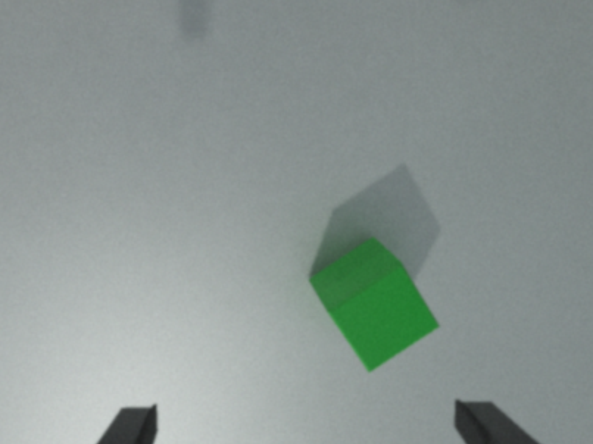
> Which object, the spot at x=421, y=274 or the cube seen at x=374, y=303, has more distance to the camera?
the spot at x=421, y=274
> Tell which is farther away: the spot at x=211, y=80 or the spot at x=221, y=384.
the spot at x=221, y=384
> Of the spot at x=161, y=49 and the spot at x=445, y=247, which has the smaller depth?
the spot at x=161, y=49
